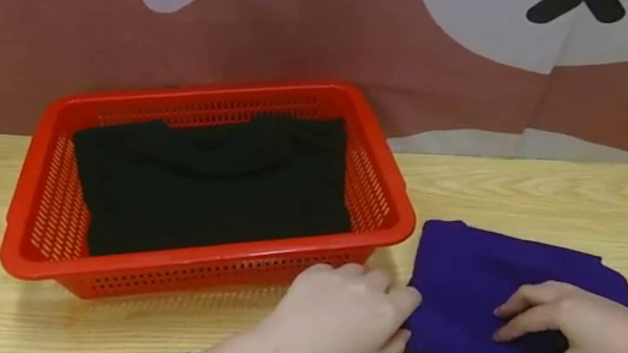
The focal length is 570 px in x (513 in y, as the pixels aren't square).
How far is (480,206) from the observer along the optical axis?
0.656m

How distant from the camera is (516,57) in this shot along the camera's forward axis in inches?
23.60

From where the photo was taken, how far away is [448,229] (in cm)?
59.5

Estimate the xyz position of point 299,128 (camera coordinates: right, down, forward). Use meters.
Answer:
(-0.017, -0.062, 0.657)

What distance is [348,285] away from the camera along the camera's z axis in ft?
1.342

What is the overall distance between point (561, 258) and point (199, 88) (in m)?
0.436

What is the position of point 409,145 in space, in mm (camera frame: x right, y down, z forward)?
(123, -44, 728)

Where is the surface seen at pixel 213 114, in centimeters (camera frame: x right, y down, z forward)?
(-11.7, -8.0, 65.0)

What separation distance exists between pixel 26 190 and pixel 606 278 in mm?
560

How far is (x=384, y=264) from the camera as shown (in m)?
0.587

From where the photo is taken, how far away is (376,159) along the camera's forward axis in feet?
1.840

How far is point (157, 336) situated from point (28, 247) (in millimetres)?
143

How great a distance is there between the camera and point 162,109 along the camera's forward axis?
0.634 metres

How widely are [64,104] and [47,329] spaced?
25.5 centimetres

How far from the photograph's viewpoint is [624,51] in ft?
1.949

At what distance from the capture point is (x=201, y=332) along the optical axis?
1.710ft
